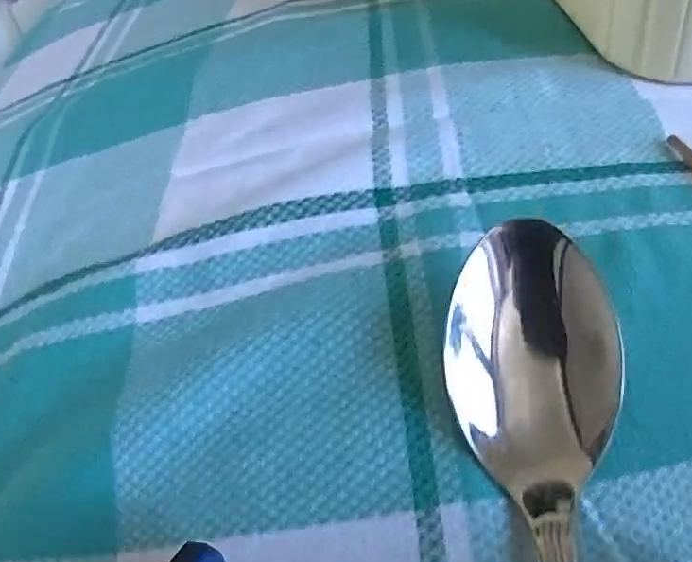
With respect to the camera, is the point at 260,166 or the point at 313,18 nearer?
the point at 260,166

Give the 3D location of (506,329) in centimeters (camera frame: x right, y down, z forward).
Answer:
(3.6, 1.1, 12.6)

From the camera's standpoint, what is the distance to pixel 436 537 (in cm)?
11.5

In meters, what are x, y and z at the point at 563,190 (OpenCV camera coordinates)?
(0.065, -0.029, 0.168)

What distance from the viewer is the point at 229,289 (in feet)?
0.560

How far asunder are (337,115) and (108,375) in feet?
0.393

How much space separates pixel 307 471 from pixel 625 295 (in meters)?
0.093

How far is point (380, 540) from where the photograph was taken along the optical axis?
4.62 inches

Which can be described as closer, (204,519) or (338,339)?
(204,519)

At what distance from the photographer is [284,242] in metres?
0.177

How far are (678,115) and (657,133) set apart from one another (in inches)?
0.65

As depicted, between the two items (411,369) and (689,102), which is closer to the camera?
(411,369)

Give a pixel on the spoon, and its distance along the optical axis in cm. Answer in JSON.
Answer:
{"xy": [548, 468], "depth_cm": 11.2}

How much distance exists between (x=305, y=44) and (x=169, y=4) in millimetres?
148

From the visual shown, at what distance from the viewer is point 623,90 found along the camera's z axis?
0.196m

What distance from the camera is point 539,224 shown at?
0.134m

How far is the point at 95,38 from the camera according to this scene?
338 millimetres

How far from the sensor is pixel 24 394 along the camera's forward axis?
0.167m
